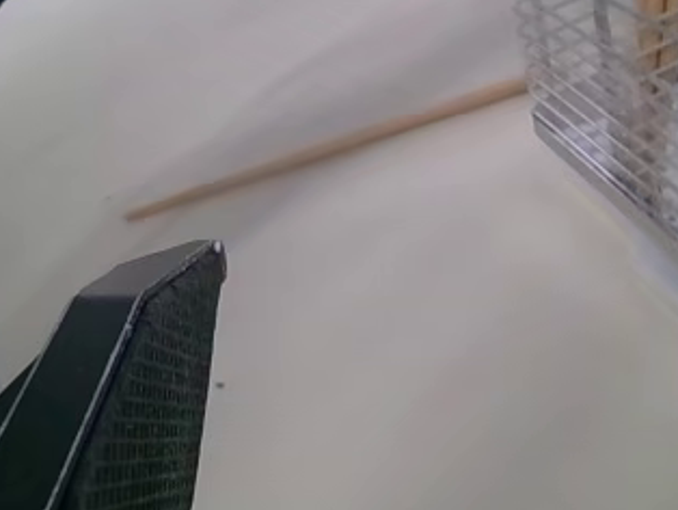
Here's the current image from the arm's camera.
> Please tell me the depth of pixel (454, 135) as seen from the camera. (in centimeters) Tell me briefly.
Looking through the camera, pixel (454, 135) is about 40.1 cm away.
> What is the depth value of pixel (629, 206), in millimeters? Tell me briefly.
In camera coordinates, pixel (629, 206) has a depth of 318 mm.
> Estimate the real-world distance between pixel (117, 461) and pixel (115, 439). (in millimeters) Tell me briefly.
The real-world distance between pixel (117, 461) and pixel (115, 439) is approximately 2 mm.
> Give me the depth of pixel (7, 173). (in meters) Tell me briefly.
Measured from the camera, pixel (7, 173) is 0.502 m away.
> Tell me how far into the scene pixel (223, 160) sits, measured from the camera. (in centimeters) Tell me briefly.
Pixel (223, 160) is at a depth of 44.3 cm.
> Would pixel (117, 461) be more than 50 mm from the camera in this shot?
yep
